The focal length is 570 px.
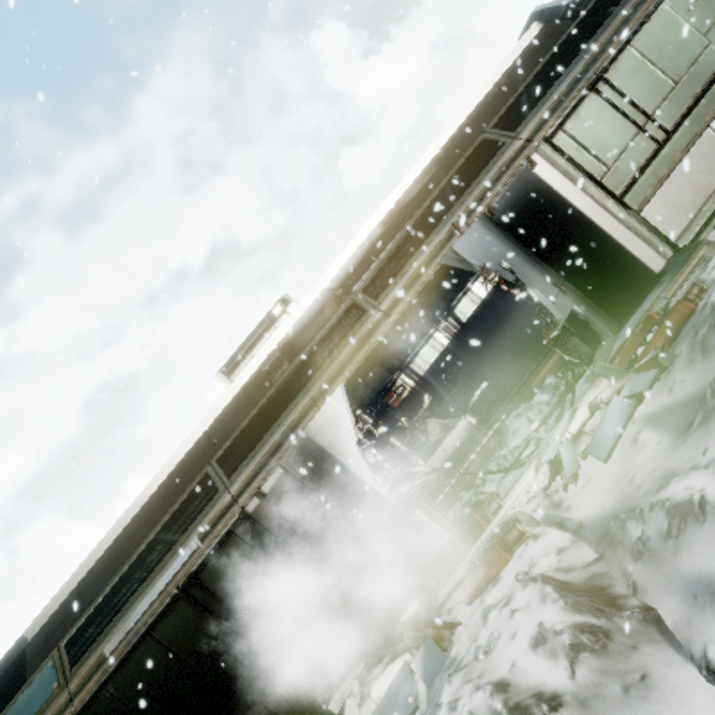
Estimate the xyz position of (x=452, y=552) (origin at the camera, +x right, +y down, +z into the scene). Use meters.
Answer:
(1.30, 2.63, 7.56)

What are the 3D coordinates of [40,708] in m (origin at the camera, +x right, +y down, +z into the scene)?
(-4.62, 5.19, 8.85)

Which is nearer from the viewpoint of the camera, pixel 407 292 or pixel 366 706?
pixel 366 706

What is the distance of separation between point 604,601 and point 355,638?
177 inches

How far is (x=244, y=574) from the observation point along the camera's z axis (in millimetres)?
8203

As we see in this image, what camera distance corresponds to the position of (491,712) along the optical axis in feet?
14.2

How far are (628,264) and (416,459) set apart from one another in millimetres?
8142

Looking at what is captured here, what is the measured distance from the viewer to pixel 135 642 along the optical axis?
8.18 meters

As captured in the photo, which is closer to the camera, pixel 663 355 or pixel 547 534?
pixel 547 534

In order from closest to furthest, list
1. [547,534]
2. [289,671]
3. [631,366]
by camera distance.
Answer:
[547,534] → [631,366] → [289,671]

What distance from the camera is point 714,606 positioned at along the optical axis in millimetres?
3845

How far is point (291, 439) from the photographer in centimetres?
867

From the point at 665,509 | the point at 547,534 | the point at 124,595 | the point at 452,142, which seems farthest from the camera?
the point at 124,595

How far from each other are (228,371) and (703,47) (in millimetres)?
11441

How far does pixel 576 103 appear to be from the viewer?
8.58 metres

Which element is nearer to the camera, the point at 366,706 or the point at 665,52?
the point at 366,706

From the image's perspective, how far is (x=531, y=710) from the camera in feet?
13.7

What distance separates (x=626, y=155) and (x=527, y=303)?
8487mm

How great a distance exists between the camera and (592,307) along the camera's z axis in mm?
8351

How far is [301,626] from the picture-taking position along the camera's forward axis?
8144 mm

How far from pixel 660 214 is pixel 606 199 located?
835 millimetres

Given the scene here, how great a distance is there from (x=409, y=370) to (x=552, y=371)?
18.2ft

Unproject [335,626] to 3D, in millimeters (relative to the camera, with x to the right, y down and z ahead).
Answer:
(-269, 3824, 8136)
